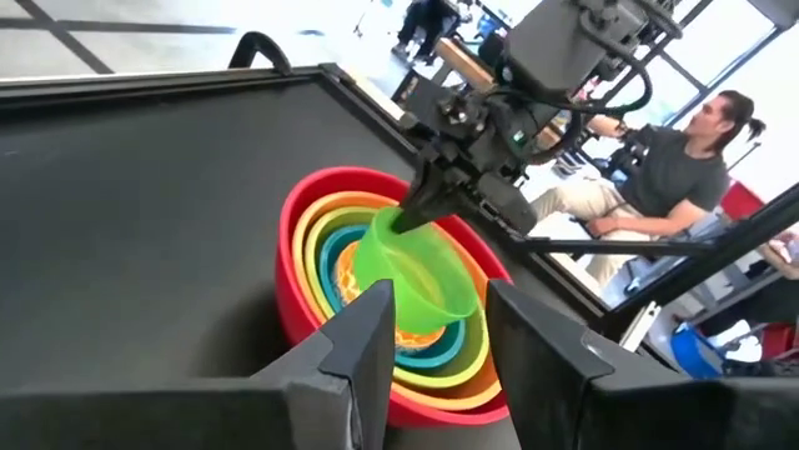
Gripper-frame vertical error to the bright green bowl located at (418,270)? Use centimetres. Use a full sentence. The gripper's vertical error to the bright green bowl located at (418,270), expressed in its own frame, is 11 cm down.
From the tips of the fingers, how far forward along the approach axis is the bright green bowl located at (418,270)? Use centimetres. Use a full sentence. Measured along the approach axis, the fingertips are short of the bright green bowl located at (418,270) by 25 cm.
